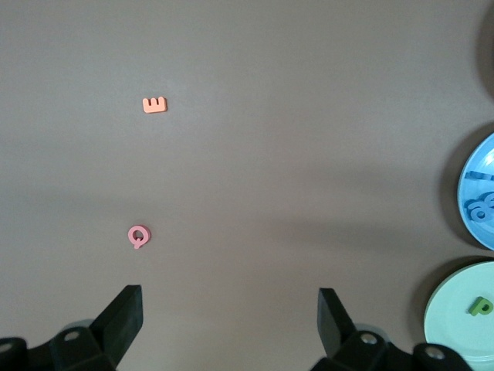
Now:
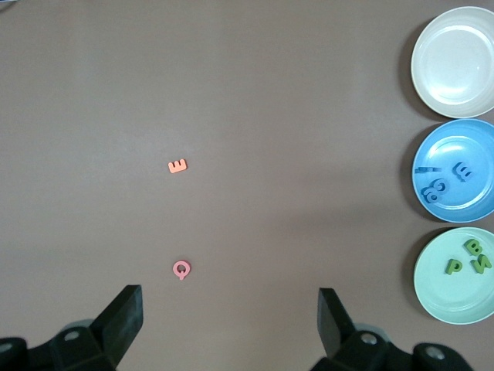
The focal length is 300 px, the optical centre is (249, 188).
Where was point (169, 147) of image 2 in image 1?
[148, 77]
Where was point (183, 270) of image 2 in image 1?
[140, 238]
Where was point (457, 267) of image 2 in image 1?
[485, 308]
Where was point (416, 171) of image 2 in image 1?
[466, 176]
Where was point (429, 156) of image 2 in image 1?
[489, 159]
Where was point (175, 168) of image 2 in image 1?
[151, 107]
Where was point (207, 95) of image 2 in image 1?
[209, 16]
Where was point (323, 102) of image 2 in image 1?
[364, 56]
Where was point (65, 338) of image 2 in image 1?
on the gripper
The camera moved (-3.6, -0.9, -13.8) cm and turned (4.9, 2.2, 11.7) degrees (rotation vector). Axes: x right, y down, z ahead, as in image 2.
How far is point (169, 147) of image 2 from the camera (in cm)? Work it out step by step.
Same point in image 1: (148, 77)
Lens distortion: small
With the camera's turn undone = (148, 77) rotated by (-4.9, -2.2, -11.7) degrees = (120, 127)
Shift in x = 120 - 169 = -49 px
Pixels from centre = 120 - 249 = -129 px
Depth = (focal length * move right - pixels from centre * move ahead) / shift = (300 * (-3.6) - (-129) * (-13.8)) / (-49) = (-1080 - 1780.2) / (-49) = -2860.2 / (-49) = 58.4 cm
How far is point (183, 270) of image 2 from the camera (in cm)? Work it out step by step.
Same point in image 1: (140, 238)
Lens distortion: small
With the camera's turn undone = (140, 238) rotated by (-4.9, -2.2, -11.7) degrees = (140, 289)
Shift in x = 140 - 183 = -43 px
Pixels from centre = 140 - 249 = -109 px
Depth = (focal length * move right - pixels from centre * move ahead) / shift = (300 * (-3.6) - (-109) * (-13.8)) / (-43) = (-1080 - 1504.2) / (-43) = -2584.2 / (-43) = 60.1 cm
